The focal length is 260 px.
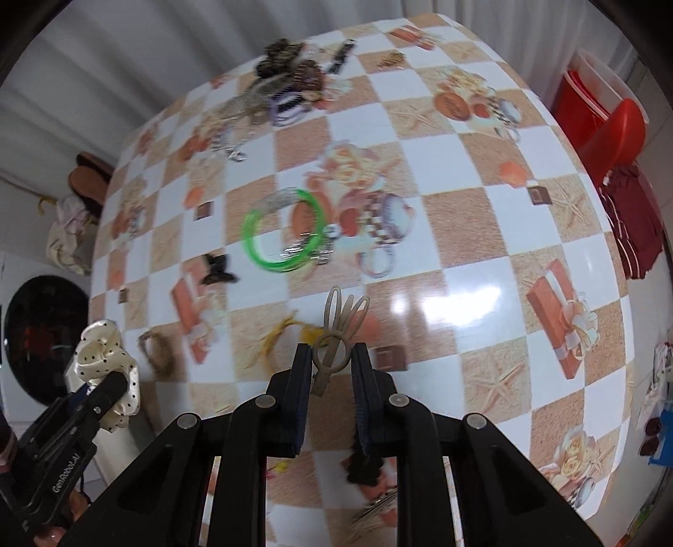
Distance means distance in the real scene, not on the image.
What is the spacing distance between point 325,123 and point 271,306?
204 millimetres

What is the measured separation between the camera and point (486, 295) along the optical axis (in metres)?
0.178

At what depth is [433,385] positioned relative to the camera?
0.177 m

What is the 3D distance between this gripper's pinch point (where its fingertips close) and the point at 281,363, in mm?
95

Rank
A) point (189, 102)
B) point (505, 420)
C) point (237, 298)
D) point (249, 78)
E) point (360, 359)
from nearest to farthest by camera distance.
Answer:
point (360, 359)
point (505, 420)
point (237, 298)
point (249, 78)
point (189, 102)

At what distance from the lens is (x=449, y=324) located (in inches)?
7.18

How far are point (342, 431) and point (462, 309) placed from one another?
0.136 m

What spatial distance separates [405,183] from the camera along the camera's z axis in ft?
0.689

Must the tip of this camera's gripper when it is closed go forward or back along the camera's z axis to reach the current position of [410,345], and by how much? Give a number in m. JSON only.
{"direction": "forward", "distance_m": 0.058}

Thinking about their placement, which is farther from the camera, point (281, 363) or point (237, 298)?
point (237, 298)

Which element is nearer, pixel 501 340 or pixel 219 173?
pixel 501 340

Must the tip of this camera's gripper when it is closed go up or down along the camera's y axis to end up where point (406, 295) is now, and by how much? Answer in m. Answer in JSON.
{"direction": "up", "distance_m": 0.030}

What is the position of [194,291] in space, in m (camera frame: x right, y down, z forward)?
(-0.143, 0.005, 0.247)

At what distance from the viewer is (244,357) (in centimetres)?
22.0

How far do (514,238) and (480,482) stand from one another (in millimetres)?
204

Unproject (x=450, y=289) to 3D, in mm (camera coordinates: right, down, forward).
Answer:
(94, 2, 186)

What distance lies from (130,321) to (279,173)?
0.271 meters

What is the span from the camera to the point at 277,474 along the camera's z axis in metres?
0.192

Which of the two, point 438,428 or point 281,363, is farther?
point 281,363

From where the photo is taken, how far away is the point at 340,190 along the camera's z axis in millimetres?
225

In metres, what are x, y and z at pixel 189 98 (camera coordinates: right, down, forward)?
(-0.275, -0.370, 0.349)

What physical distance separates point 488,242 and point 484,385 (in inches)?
4.54

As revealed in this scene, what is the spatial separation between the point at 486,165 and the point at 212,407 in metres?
0.355

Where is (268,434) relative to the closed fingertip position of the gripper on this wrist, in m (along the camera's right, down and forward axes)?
(-0.019, 0.006, -0.064)

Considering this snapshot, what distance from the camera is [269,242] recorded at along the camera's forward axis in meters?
0.233

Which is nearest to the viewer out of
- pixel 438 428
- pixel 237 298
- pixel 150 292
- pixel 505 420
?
pixel 438 428

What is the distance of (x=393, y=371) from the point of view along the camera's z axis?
0.614 ft
